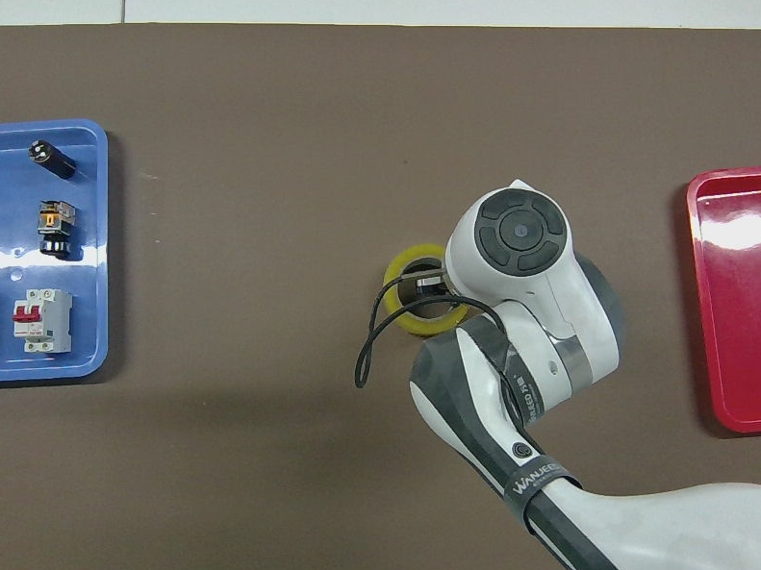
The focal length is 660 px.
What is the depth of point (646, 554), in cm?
39.1
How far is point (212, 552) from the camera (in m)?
0.821
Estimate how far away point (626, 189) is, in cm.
87.5
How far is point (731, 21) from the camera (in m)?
0.901
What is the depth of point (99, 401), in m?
0.840
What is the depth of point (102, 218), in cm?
84.2
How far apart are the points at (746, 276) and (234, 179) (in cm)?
68.1
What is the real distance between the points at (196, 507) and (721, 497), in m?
0.646
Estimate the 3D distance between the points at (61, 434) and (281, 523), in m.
0.302
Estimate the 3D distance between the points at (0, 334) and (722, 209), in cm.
95.3
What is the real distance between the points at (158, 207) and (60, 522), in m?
0.416
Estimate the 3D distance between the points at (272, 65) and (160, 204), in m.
0.240
